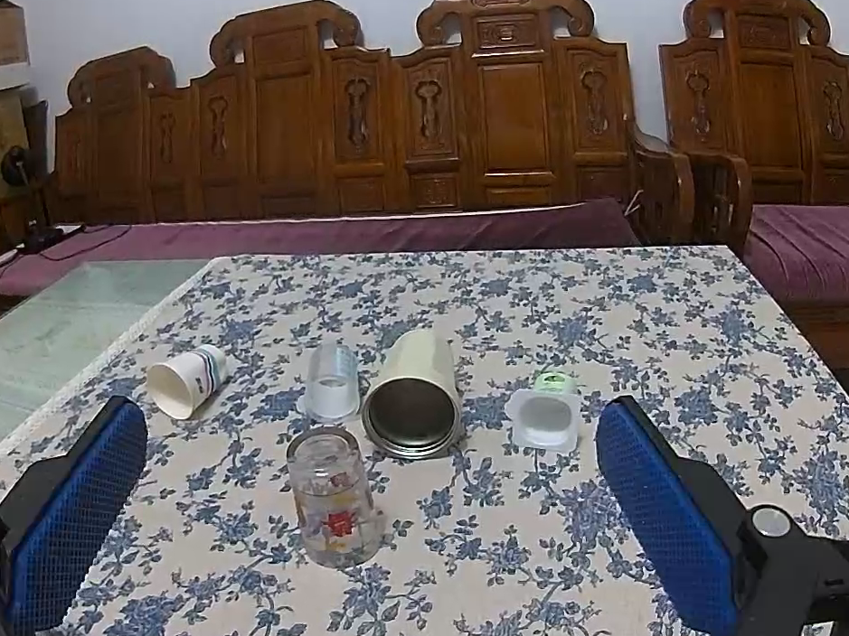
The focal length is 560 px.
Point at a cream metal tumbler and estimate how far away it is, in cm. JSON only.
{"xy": [412, 395], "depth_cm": 51.8}
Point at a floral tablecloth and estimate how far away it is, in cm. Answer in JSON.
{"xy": [511, 589], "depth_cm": 34.6}
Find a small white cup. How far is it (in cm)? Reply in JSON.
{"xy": [547, 412], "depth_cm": 48.4}
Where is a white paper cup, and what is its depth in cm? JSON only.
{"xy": [185, 379], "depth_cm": 58.5}
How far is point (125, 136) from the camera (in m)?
1.905
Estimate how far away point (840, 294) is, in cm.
82.6
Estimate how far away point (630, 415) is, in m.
0.102
